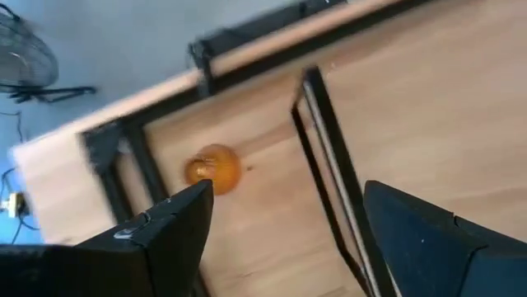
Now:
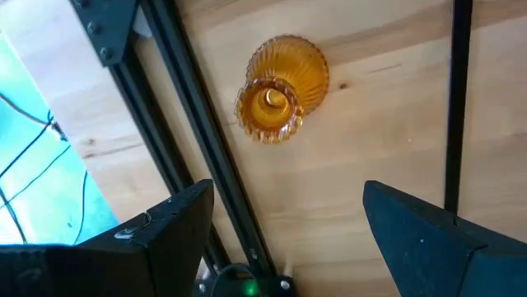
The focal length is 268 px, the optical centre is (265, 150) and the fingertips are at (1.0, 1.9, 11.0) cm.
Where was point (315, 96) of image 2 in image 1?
[231, 173]
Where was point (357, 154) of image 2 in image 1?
[269, 211]
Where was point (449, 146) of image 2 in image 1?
[321, 196]
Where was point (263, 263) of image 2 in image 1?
out of view
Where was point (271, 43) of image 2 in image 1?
[203, 148]
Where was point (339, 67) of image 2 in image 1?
[245, 157]
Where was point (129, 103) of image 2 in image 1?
[107, 199]
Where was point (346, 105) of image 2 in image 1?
[253, 179]
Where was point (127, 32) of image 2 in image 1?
[113, 152]
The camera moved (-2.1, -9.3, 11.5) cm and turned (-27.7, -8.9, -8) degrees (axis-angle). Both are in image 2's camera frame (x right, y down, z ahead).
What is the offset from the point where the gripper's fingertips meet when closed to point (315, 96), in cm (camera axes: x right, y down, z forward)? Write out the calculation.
Match in image 1: (231, 173)
Lens distortion: small
Corrected for the turn = (231, 173) rotated by (27.7, 8.9, 8) degrees = (279, 35)
Disparity in y = 35 - 96 = -61 px
Pixels from centre = 35 - 150 = -115 px
Depth = (focal length * move down - pixels from centre * move ahead) / disparity = (268 * (-9.3) - (-115) * 11.5) / (-61) = (-2492.4 - (-1322.5)) / (-61) = -1169.9 / (-61) = 19.2 cm
Right of the camera = (x - centre x) * depth / focal length = (315 - 265) * 19.2 / 268 = 3.6 cm
Down from the camera = (y - centre y) * depth / focal length = (96 - 150) * 19.2 / 268 = -3.9 cm
From the fingertips = (right, down, depth) - fingertips = (3.6, -3.9, 19.2) - (1.0, 1.9, 11.0) = (2.6, -5.8, 8.2) cm
Would the fingertips close on that exact spot? no
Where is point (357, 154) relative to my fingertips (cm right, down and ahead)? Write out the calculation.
Match in image 1: (269, 211)
Lens distortion: small
Corrected for the turn = (269, 211) rotated by (27.7, 8.9, 8) degrees = (313, 82)
Disparity in y = 82 - 154 = -72 px
Pixels from centre = 82 - 150 = -68 px
Depth = (focal length * move down - pixels from centre * move ahead) / disparity = (268 * (-9.3) - (-68) * 11.5) / (-72) = (-2492.4 - (-782)) / (-72) = -1710.4 / (-72) = 23.8 cm
Right of the camera = (x - centre x) * depth / focal length = (357 - 265) * 23.8 / 268 = 8.2 cm
Down from the camera = (y - centre y) * depth / focal length = (154 - 150) * 23.8 / 268 = 0.4 cm
From the fingertips = (right, down, depth) - fingertips = (8.2, 0.4, 23.8) - (1.0, 1.9, 11.0) = (7.2, -1.5, 12.8) cm
Would the fingertips close on that exact spot? no
